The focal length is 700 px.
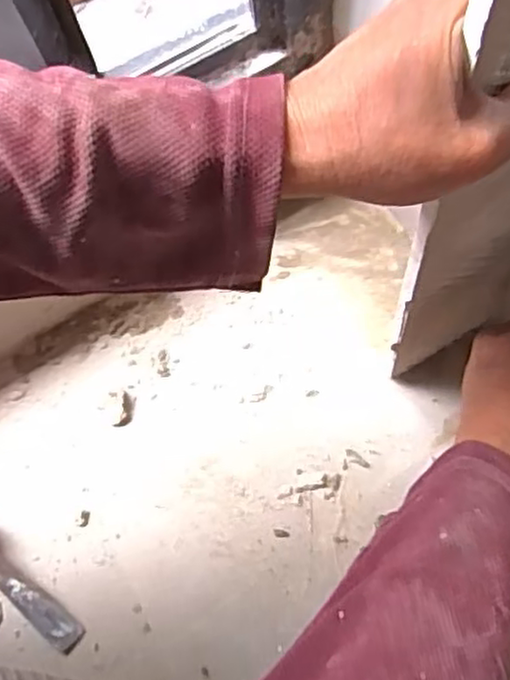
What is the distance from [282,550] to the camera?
1.656ft

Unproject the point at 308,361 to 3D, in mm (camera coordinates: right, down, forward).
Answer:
(44, 16, 552)

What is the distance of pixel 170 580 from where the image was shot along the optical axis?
50.1 cm

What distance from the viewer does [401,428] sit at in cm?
52.6

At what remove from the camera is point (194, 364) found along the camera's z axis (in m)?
0.564

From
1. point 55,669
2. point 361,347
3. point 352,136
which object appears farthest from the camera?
point 361,347

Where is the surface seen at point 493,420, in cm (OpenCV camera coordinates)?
(12.8, 4.2, 36.4)

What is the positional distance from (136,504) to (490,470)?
0.923 feet

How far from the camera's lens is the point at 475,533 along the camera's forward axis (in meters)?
0.313

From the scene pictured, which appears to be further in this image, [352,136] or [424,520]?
[424,520]

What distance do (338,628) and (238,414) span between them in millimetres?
263

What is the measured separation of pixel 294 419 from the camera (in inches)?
21.18

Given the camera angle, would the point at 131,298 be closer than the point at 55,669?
No

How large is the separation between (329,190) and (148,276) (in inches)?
3.65

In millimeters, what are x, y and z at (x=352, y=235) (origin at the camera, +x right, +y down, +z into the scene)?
(86, -91, 593)

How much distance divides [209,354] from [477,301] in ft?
0.713

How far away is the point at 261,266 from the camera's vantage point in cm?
29.5

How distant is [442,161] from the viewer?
0.241m

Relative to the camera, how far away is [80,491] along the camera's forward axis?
538 millimetres

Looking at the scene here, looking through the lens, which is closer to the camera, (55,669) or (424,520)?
(424,520)

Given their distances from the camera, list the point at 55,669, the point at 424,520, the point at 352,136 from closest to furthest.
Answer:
the point at 352,136 → the point at 424,520 → the point at 55,669

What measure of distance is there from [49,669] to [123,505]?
0.375ft

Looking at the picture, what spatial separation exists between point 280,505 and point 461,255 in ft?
0.777
